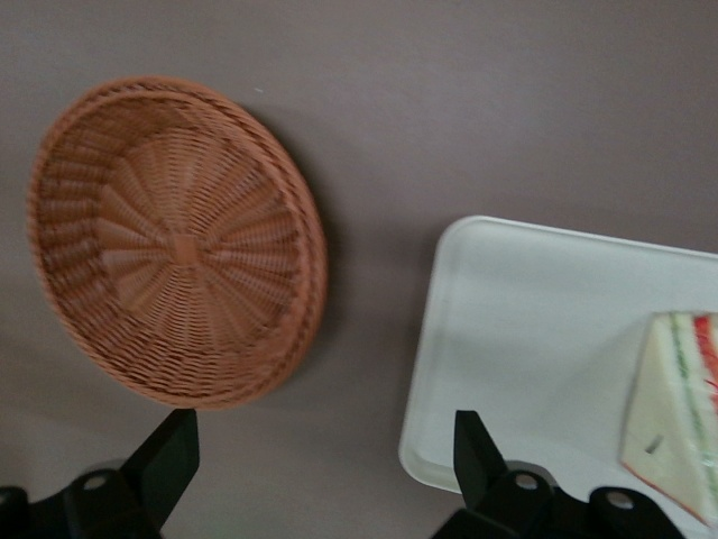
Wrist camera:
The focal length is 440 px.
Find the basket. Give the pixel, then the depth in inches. (169, 241), 17 inches
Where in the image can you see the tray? (495, 338)
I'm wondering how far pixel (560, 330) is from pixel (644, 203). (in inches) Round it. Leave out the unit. 5
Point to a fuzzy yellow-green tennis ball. Fuzzy yellow-green tennis ball not visible
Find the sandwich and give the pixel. (674, 416)
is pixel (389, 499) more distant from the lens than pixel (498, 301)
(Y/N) Y
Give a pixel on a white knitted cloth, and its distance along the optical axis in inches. Not in frame
